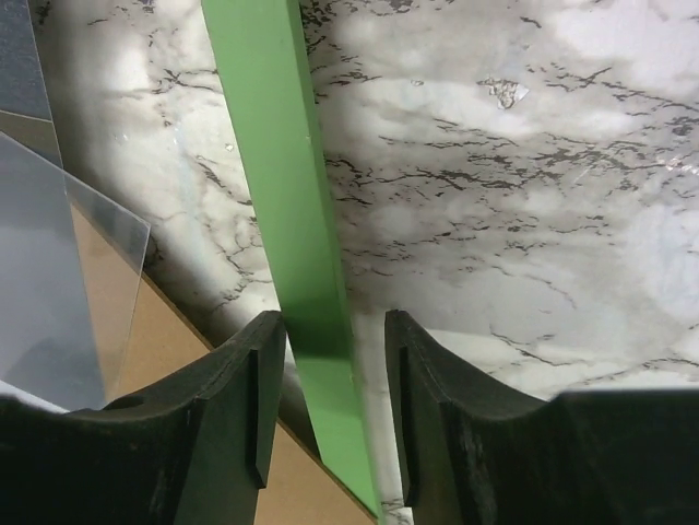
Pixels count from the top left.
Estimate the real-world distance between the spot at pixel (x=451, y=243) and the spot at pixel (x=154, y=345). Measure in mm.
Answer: 131
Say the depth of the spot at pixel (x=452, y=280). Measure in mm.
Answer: 140
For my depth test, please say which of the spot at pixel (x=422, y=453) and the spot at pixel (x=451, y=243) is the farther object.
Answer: spot at pixel (x=451, y=243)
